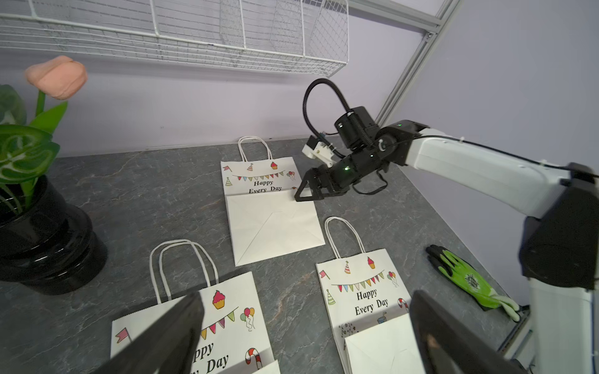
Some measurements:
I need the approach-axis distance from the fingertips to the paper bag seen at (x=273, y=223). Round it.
around 33 cm
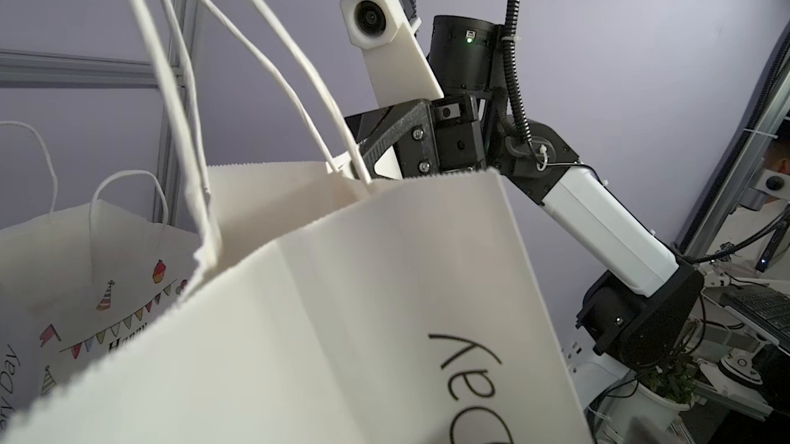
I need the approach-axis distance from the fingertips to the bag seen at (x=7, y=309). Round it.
around 20 cm
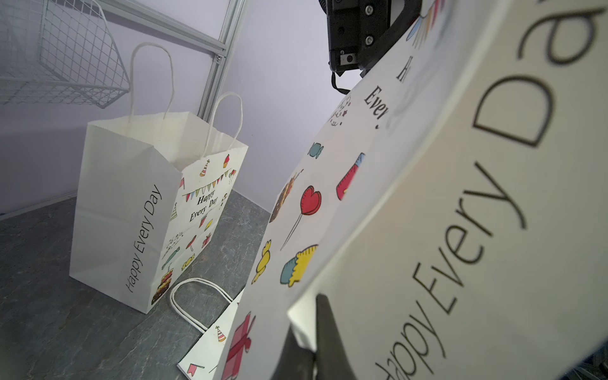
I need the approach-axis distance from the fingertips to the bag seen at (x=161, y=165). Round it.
around 21 cm
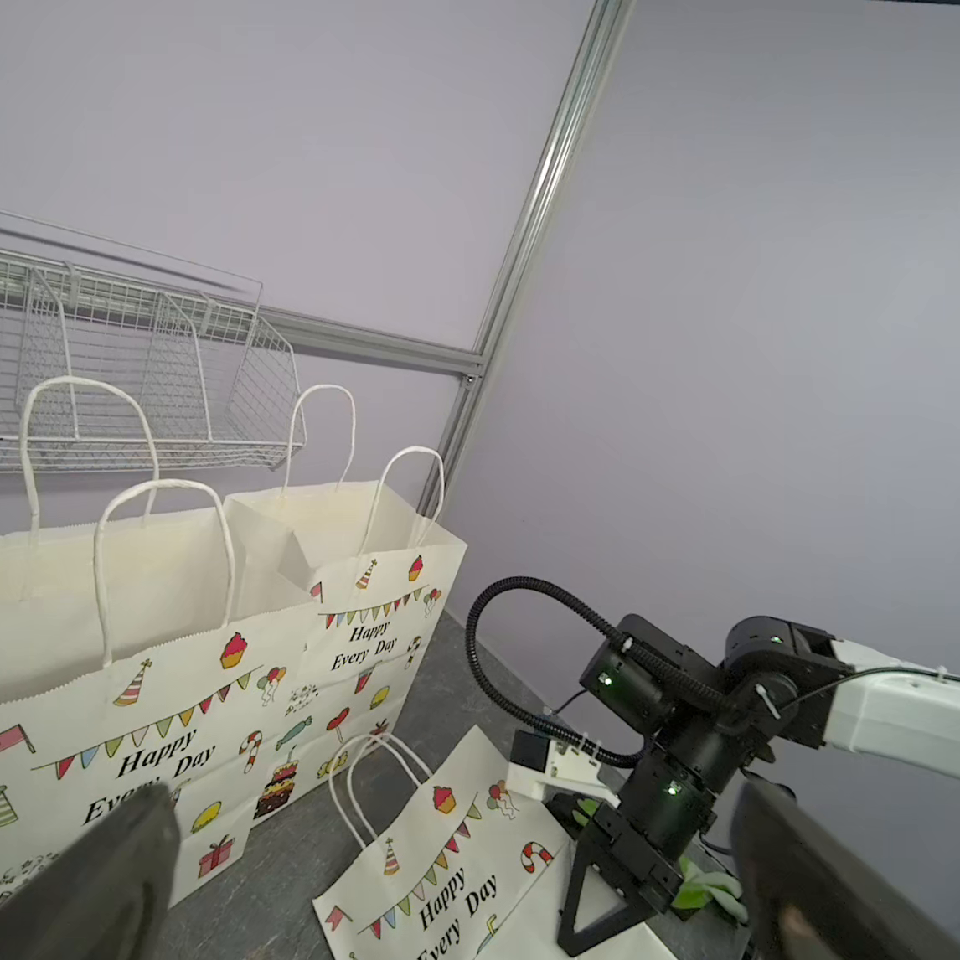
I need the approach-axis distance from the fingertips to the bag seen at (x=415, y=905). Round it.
around 20 cm
